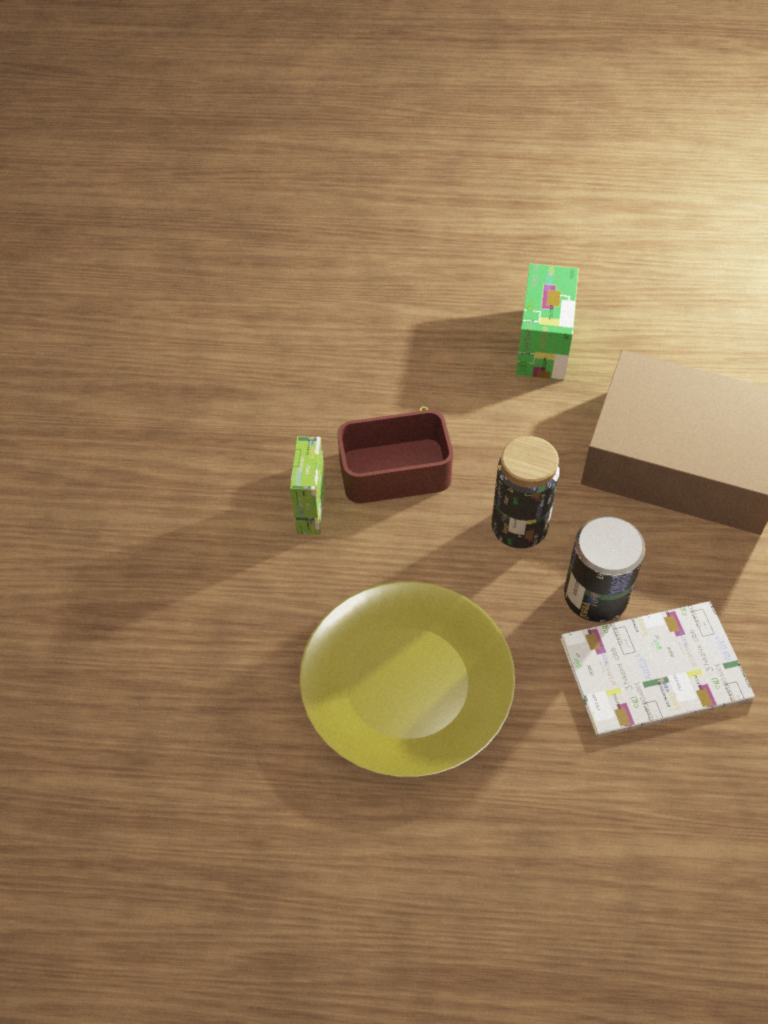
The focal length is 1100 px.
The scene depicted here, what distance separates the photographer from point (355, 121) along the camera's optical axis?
69.31 inches

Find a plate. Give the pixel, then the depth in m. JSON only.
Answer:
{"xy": [407, 679], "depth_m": 1.199}

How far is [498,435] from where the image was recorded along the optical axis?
4.573 feet

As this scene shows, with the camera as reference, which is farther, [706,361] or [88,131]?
[88,131]

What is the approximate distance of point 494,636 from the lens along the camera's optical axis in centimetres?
120.8

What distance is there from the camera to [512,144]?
1.722 m

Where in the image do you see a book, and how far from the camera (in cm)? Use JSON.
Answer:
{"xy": [655, 669], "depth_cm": 119.5}

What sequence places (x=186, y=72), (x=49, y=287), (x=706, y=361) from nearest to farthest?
(x=706, y=361)
(x=49, y=287)
(x=186, y=72)

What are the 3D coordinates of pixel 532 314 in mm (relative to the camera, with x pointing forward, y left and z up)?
(1394, -188, 250)

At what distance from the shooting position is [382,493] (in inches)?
52.25

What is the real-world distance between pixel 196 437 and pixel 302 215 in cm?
43.4

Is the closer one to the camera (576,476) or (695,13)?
(576,476)

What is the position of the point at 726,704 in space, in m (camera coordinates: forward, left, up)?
(1.173, -0.364, -0.205)

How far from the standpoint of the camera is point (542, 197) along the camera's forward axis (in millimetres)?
1650

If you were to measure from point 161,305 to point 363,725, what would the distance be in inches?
27.26

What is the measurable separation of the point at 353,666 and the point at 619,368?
1.619ft

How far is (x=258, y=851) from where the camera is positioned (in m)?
1.099

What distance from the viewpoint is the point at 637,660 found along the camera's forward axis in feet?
3.940

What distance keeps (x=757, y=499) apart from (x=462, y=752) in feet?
1.471
